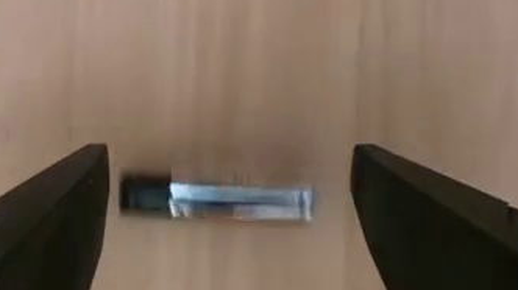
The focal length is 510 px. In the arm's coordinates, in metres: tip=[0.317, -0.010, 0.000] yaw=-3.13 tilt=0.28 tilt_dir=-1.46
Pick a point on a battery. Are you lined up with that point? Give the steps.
Battery: at (217, 200)
Spot straight below the gripper: (240, 157)
Offset right in the picture ≈ -0.005 m
Offset up in the picture ≈ -0.010 m
Picture right, in the arm's axes = (cos(yaw), sin(yaw)) = (cos(-3.13), sin(-3.13)) = (-1.000, -0.012)
Picture up, in the arm's axes = (-sin(yaw), cos(yaw)) = (0.012, -1.000)
Move = offset right × picture right + offset up × picture up = -0.005 × (-1.000, -0.012) + (-0.010) × (0.012, -1.000) = (0.005, 0.010) m
New position = tip + move = (0.317, -0.010) + (0.005, 0.010) = (0.322, 0.000) m
Length of the move = √(0.005² + 0.010²) = 0.011 m
Lined up (within 0.02 m)? 0.011 < 0.02, so yes
